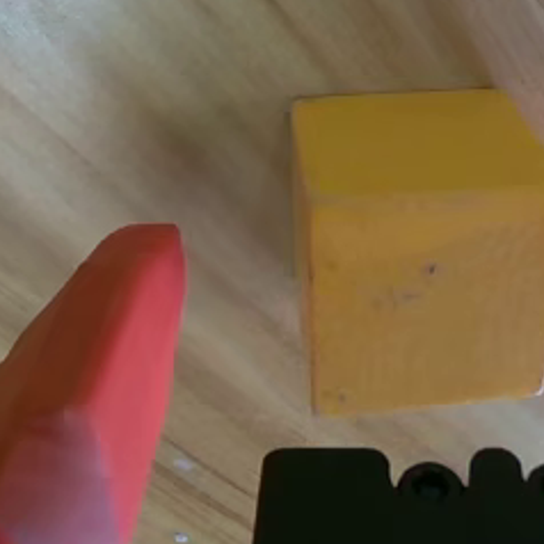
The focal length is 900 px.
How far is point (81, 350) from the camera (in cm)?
10.7
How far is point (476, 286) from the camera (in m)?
0.135
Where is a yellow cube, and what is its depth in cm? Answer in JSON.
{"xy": [421, 252], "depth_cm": 13.0}
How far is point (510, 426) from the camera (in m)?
0.206
